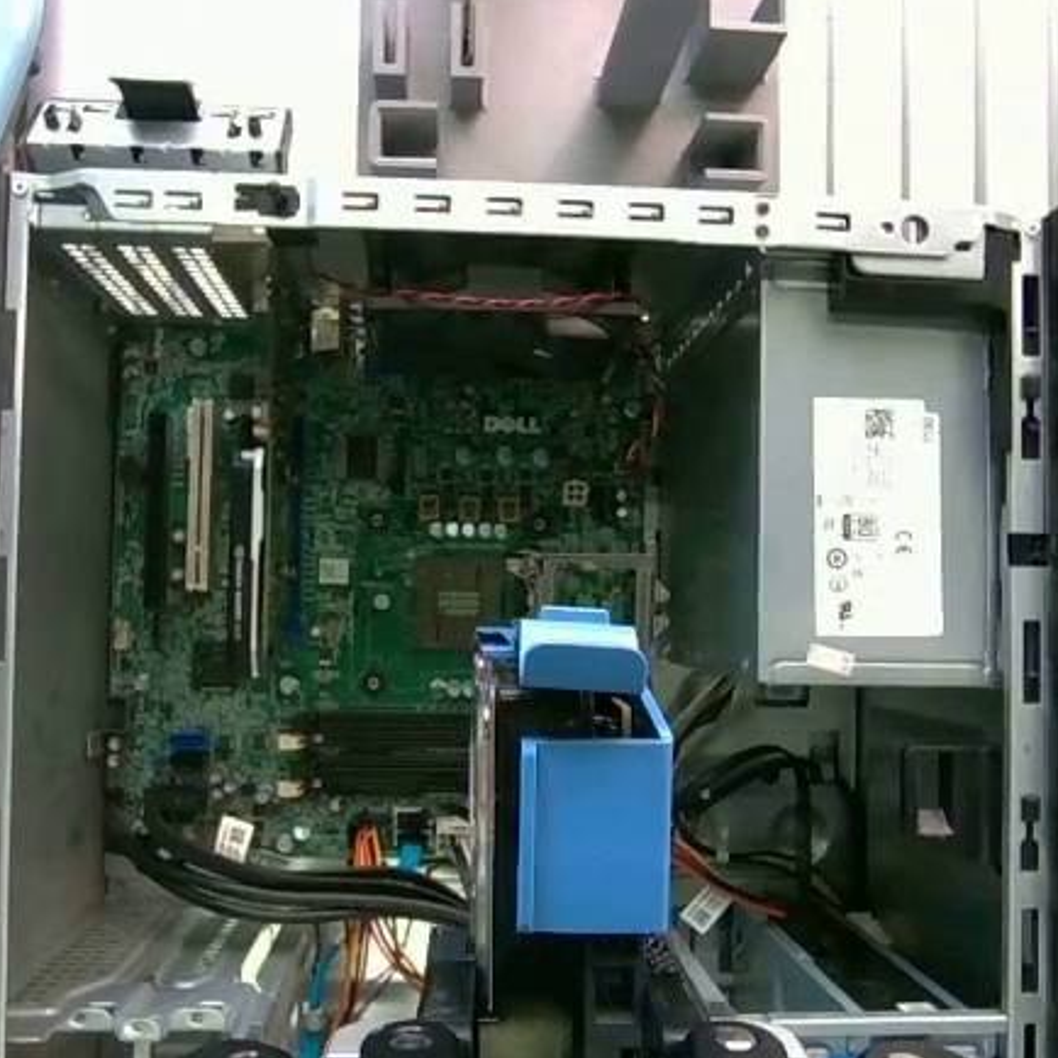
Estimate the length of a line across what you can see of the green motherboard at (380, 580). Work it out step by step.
Physical span ≈ 24.5 cm
Edges: (112, 574), (653, 588)
Span in the image = sqrt((653 - 112)^2 + (588 - 574)^2) = 541 px
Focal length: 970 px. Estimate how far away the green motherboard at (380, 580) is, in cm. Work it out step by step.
Depth = focal length * physical span / span in the image = 970 * 24.5 / 541 = 43.9 cm
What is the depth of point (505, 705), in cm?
12.7
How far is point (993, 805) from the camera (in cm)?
31.3
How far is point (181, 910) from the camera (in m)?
0.424
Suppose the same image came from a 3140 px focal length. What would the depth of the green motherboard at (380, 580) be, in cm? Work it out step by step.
Depth = focal length * physical span / span in the image = 3140 * 24.5 / 541 = 142.2 cm
